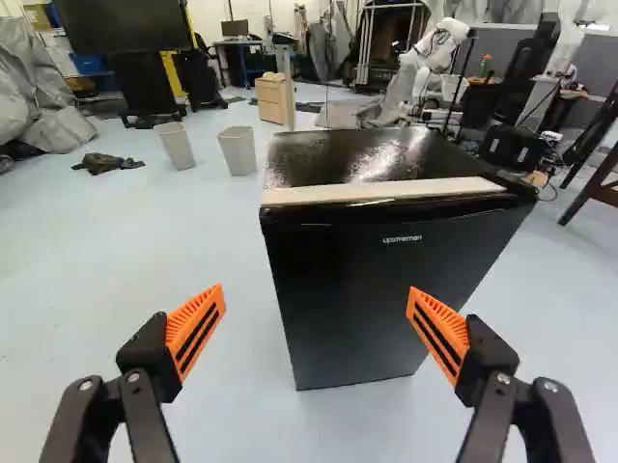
The vector from the pale strip at [386, 191] to the black fridge at [337, 158] has a length of 17.0 cm.
The black fridge at [337, 158] sits 52.1 cm from the camera.
The floor at [233, 404] lies at a distance from the surface at [344, 45] of about 903.1 cm.
Of the floor at [233, 404] and the pale strip at [386, 191], the one with the larger depth is the floor.
In this image, the depth of the surface at [111, 184] is roughly 219.3 cm.
Relative to the camera, the surface at [344, 45] sits at a depth of 694.8 cm.
In the comparison between the surface at [294, 274] and the surface at [454, 422], the closer to the camera is the surface at [294, 274].
Of the surface at [224, 285] and the surface at [69, 89], the one sitting further away is the surface at [69, 89].
